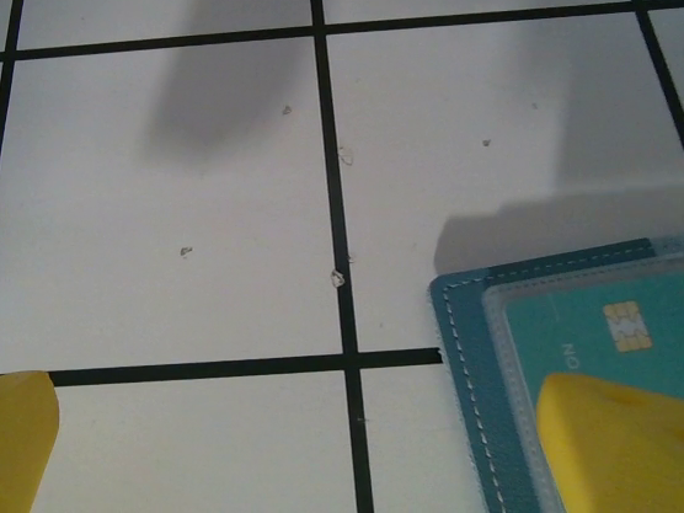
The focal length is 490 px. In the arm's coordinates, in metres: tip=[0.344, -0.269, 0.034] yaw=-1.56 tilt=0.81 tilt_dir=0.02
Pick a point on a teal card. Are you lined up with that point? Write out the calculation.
Teal card: at (616, 331)
Where the gripper would land if lowered vertically: (295, 397)
Offset right in the picture ≈ 0.075 m
Offset up in the picture ≈ 0.014 m
Picture right, in the arm's axes = (cos(yaw), sin(yaw)) = (cos(-1.56), sin(-1.56)) = (0.011, -1.000)
Picture up, in the arm's axes = (-sin(yaw), cos(yaw)) = (1.000, 0.011)
Move = offset right × picture right + offset up × picture up = 0.075 × (0.011, -1.000) + 0.014 × (1.000, 0.011) = (0.015, -0.075) m
New position = tip + move = (0.344, -0.269) + (0.015, -0.075) = (0.359, -0.344) m
Distance to move = √(0.015² + (-0.075)²) = 0.076 m
Lined up (within 0.02 m)? 0.076 ≥ 0.02, so no
